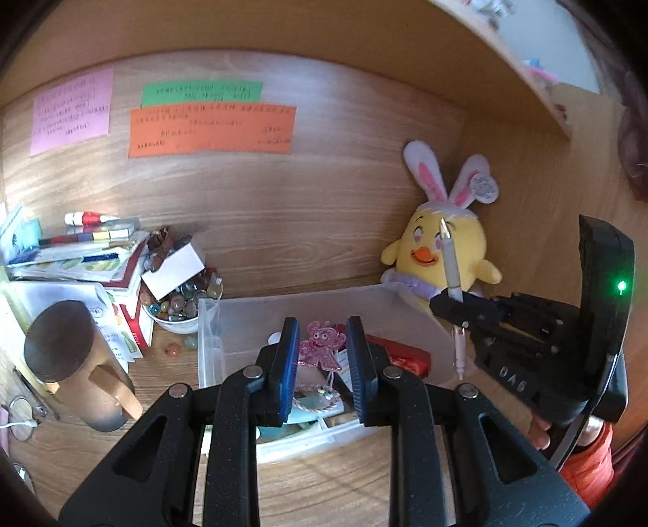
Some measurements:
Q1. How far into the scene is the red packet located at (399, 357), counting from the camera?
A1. 23.8 cm

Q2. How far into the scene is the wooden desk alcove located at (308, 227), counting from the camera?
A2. 36.9 cm

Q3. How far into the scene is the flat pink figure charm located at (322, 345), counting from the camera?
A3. 12.3 cm

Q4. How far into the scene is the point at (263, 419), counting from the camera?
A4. 6.4 cm

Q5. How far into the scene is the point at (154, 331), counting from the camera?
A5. 26.9 cm

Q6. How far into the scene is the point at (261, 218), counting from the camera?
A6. 33.2 cm

